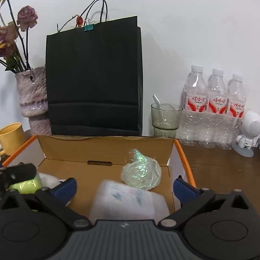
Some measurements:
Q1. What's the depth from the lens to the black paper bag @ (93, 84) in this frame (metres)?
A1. 0.331 m

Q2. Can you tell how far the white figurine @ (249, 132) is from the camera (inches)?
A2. 13.3 in

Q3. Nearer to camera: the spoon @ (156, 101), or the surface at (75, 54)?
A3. The surface at (75, 54)

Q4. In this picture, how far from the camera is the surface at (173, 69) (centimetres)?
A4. 38.5 cm

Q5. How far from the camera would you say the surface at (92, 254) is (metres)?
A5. 0.034 m

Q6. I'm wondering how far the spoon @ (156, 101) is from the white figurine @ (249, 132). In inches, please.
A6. 11.9 in

